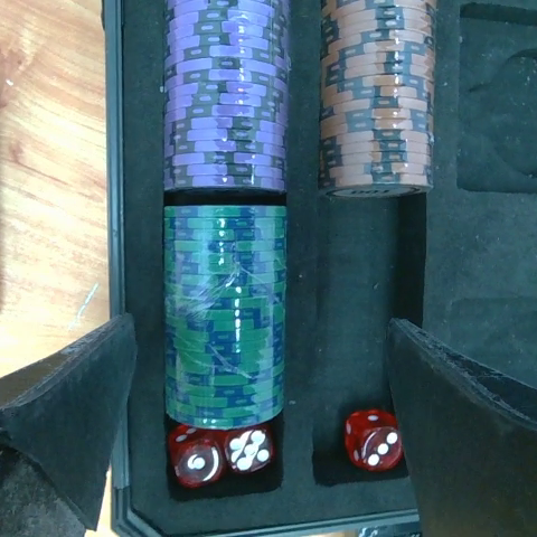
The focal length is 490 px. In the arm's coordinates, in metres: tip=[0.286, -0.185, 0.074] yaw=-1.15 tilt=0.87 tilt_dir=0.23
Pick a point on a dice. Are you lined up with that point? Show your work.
Dice: pixel (371, 433)
Spot straight below the gripper: (259, 329)
Gap right in the picture ≈ 0.048 m
Gap up in the picture ≈ -0.042 m
Picture right, in the arm's axes = (cos(yaw), sin(yaw)) = (cos(-1.15), sin(-1.15)) = (0.408, -0.913)
Picture up, in the arm's axes = (-sin(yaw), cos(yaw)) = (0.913, 0.408)
Move = gap right · picture right + gap up · picture up = 0.048 · (0.408, -0.913) + (-0.042) · (0.913, 0.408) = (-0.019, -0.061) m
New position = tip + move = (0.286, -0.185) + (-0.019, -0.061) = (0.267, -0.246) m
Length of the move = √((-0.019)² + (-0.061)²) = 0.064 m
Lined up (within 0.02 m)? 0.064 ≥ 0.02, so no
